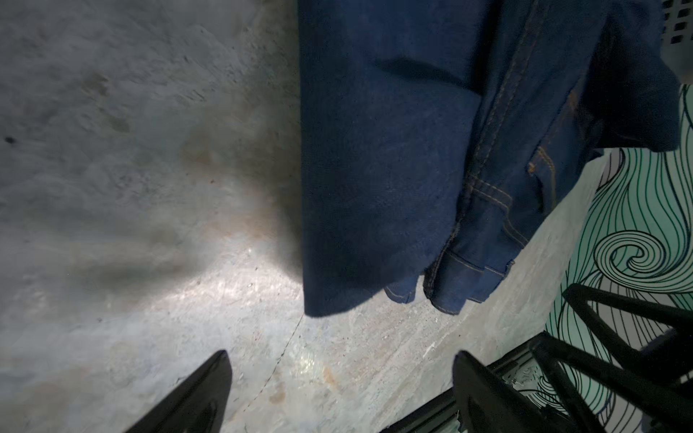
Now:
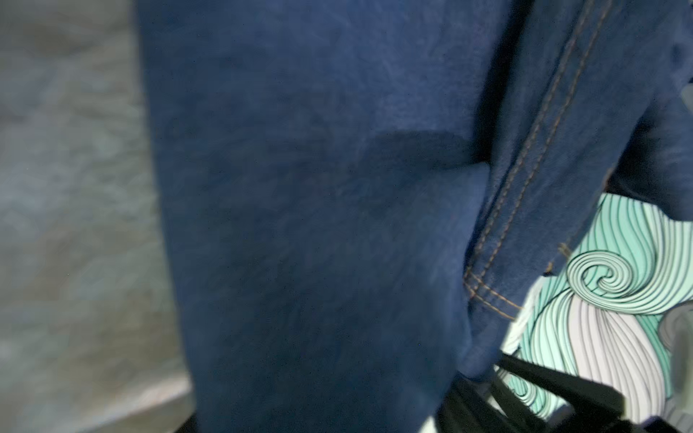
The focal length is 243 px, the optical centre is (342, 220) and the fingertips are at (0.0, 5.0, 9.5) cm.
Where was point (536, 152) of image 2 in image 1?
[514, 80]
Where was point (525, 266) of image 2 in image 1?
[509, 161]
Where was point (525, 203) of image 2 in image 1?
[508, 117]
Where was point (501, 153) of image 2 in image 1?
[489, 85]
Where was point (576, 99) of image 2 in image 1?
[541, 39]
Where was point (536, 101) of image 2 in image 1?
[513, 42]
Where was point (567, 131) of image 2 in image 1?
[536, 62]
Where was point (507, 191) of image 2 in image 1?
[495, 111]
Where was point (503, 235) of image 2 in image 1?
[493, 142]
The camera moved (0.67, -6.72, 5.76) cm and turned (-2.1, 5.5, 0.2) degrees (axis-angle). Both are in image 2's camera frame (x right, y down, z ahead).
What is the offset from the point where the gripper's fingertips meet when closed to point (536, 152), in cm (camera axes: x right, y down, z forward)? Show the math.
In image 1: (514, 80)
Lens distortion: small, but non-square pixels can throw off triangulation
Depth by eye ~ 10.1 cm
Right of the camera = (x - centre x) * depth / focal length = (536 - 342) * 10.1 / 243 = 8.1 cm
Down from the camera = (y - centre y) * depth / focal length = (152 - 220) * 10.1 / 243 = -2.8 cm
From the fingertips = (right, down, depth) - fingertips = (8.1, -2.8, 10.1) - (0.0, 5.0, 9.5) = (8.1, -7.8, 0.6) cm
Is that point where the fingertips would close? no
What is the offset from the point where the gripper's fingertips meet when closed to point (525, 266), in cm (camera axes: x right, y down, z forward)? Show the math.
In image 1: (509, 161)
Lens distortion: small
Corrected for the turn = (509, 161) rotated by (2.1, -5.5, -0.2) degrees = (478, 155)
Shift in y = 155 - 266 = -111 px
Pixels from centre = 155 - 220 = -65 px
Depth = (focal length * move down - pixels from centre * move ahead) / shift = (243 * (-6.72) - (-65) * 5.76) / (-111) = (-1632.96 - (-374.4)) / (-111) = -1258.56 / (-111) = 11.3 cm
Right of the camera ~ 8.5 cm
Down from the camera ~ 2.0 cm
From the fingertips = (right, down, depth) - fingertips = (8.5, 2.0, 11.3) - (0.0, 5.0, 9.5) = (8.5, -3.0, 1.8) cm
Is that point where the fingertips would close? no
